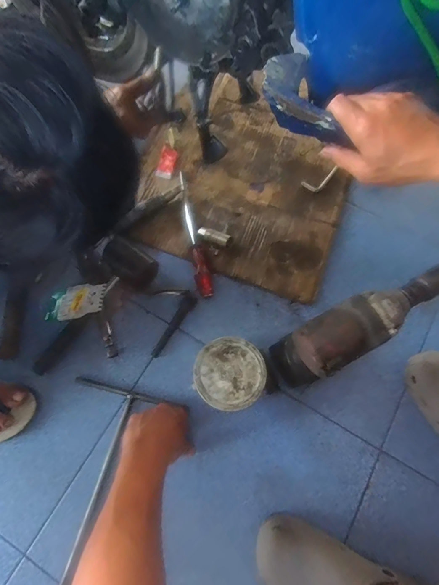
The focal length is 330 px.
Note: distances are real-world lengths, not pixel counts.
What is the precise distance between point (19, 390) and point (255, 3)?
0.657 metres

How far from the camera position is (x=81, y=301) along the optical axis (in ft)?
1.871

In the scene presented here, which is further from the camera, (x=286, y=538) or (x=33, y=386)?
(x=33, y=386)

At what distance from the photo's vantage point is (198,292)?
606mm

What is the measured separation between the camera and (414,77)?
0.373m

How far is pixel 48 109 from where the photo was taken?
22.2cm

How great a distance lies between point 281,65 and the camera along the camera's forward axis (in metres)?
0.363

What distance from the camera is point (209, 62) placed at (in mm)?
465

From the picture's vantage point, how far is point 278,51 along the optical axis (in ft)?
1.507

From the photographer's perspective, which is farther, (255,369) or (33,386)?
(33,386)

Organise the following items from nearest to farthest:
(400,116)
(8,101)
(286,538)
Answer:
(8,101) < (400,116) < (286,538)

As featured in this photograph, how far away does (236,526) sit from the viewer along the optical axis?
19.58 inches

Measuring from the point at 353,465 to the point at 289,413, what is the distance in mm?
125

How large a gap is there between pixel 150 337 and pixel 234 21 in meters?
0.478

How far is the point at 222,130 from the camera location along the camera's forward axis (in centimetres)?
72.4

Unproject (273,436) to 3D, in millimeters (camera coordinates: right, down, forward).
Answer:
(89, 238, 536)

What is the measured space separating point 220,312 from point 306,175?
347 millimetres

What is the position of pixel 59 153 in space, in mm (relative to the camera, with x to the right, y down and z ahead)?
(-118, -102, 240)

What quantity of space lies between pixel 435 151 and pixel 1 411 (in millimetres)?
677

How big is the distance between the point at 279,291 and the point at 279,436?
0.813ft

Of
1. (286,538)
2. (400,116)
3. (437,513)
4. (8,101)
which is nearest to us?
(8,101)

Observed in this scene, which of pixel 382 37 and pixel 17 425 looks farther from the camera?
pixel 17 425

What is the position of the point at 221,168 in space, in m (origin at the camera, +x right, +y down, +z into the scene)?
(0.005, -0.264, 0.692)
